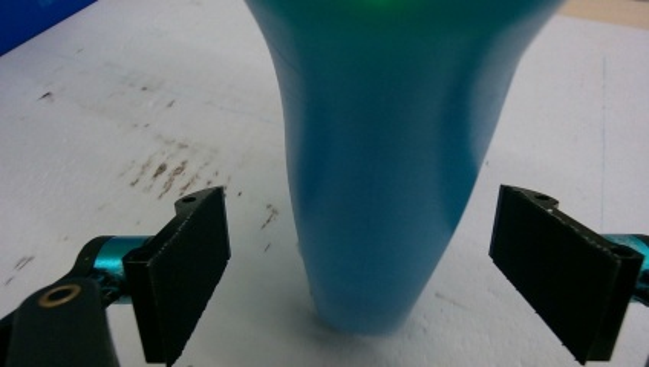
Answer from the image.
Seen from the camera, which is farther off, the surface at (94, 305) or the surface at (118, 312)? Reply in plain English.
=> When the surface at (94, 305) and the surface at (118, 312) are compared by camera distance, the farther is the surface at (118, 312).
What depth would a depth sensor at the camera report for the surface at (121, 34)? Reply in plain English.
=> The range from the camera to the surface at (121, 34) is 29.4cm.
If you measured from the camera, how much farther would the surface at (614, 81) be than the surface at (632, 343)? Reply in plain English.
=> The surface at (614, 81) is farther from the camera than the surface at (632, 343) by 8.7cm.
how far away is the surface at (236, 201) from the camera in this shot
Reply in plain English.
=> Looking through the camera, the surface at (236, 201) is about 18.6cm away.
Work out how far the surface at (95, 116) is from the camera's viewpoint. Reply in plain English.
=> From the lens, the surface at (95, 116) is about 23.4cm away.
